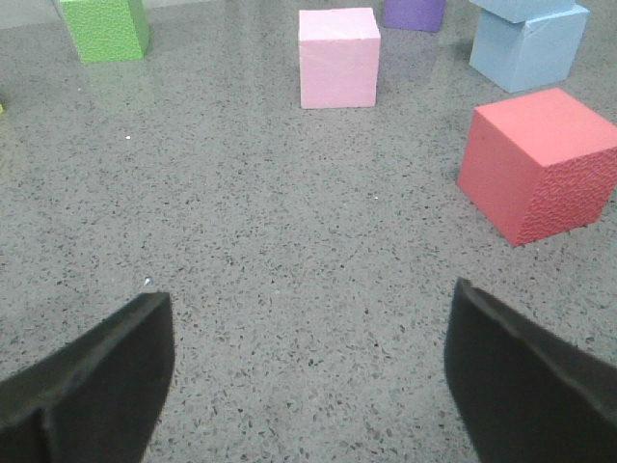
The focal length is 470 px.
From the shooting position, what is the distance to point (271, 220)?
0.990 feet

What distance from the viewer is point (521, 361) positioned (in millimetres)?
82

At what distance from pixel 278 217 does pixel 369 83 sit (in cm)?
15.0

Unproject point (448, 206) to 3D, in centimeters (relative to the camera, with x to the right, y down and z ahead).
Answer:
(9.0, -0.2, 30.6)

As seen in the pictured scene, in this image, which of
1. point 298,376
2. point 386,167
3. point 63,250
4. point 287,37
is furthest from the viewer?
point 287,37

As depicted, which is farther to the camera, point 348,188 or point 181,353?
point 348,188

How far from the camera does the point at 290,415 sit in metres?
0.211

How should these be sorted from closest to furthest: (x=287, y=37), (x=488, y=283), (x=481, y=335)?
1. (x=481, y=335)
2. (x=488, y=283)
3. (x=287, y=37)

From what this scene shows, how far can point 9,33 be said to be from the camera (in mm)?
534

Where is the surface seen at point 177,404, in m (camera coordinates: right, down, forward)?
(-0.060, 0.088, 0.216)

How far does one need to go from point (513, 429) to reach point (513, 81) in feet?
1.232

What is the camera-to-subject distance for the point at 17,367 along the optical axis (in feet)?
0.763

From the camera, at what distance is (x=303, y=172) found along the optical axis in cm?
33.7

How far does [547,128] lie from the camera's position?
0.863ft

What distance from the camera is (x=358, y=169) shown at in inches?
13.29

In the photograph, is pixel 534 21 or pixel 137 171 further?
pixel 534 21

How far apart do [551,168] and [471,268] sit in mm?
68

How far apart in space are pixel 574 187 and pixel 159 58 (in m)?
0.391

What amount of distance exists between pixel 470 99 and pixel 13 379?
1.299 feet

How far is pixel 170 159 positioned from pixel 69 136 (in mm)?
93

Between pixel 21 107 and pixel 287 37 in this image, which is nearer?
pixel 21 107

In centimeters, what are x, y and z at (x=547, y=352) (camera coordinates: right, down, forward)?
(3.9, 2.3, 7.8)

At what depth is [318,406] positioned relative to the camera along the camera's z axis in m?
0.214
